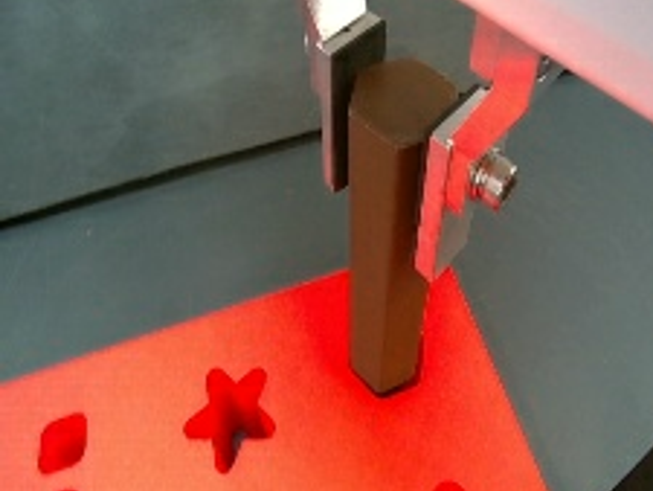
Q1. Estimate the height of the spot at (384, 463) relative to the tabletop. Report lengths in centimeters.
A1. 4.9 cm

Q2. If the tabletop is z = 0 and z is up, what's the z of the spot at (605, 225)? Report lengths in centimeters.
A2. 0.0 cm

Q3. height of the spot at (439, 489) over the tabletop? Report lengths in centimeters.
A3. 4.6 cm

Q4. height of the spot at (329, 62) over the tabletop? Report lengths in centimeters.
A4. 15.3 cm

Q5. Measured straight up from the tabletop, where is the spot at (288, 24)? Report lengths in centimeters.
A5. 5.3 cm

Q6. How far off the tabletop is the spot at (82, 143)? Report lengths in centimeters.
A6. 2.7 cm

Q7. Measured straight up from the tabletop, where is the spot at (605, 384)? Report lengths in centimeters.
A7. 0.0 cm

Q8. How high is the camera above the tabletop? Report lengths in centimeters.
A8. 22.4 cm

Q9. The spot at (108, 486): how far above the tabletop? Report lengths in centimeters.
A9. 4.9 cm

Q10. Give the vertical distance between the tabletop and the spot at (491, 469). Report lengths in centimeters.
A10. 4.9 cm

